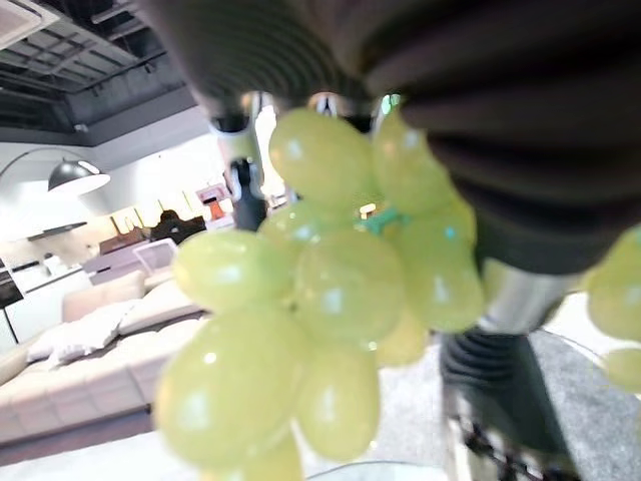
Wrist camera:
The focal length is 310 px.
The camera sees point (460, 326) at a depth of 3.2 in.
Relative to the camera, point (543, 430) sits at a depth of 5.7 in.
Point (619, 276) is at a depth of 3.7 in.
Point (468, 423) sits 6.4 in from the camera.
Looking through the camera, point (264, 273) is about 3.2 in away.
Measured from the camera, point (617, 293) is 3.7 in away.
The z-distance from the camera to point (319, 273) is 2.9 in.
